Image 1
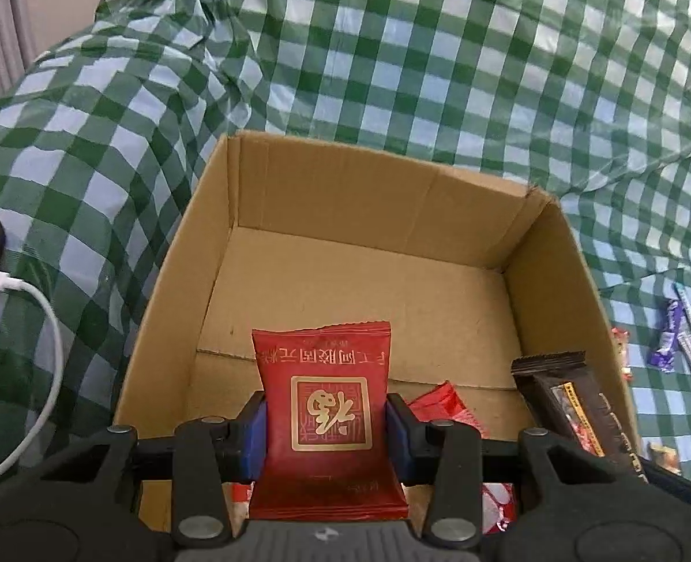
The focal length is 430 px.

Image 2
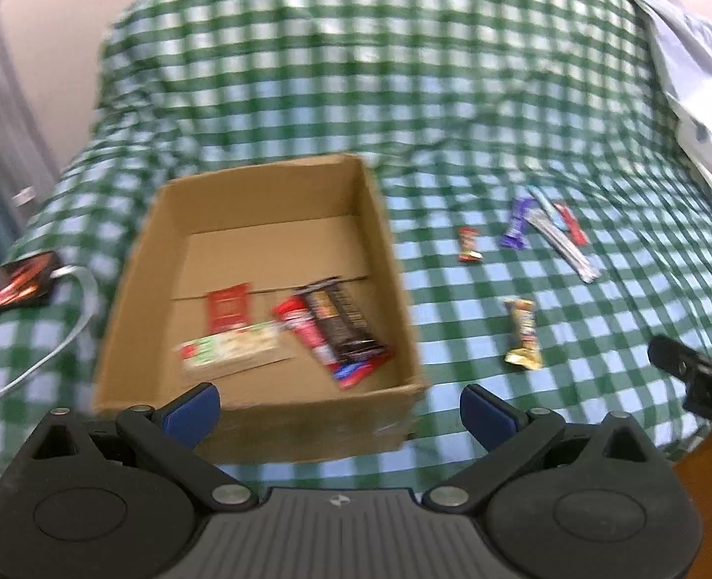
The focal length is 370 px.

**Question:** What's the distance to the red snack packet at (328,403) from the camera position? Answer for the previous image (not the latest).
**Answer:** 13.3 cm

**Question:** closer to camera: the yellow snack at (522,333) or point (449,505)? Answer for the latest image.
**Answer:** Point (449,505)

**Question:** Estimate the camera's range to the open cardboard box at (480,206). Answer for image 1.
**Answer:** 34.7 cm

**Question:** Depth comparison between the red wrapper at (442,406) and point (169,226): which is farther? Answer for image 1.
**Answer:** Point (169,226)

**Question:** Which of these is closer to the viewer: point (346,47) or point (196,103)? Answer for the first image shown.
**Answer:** Point (196,103)

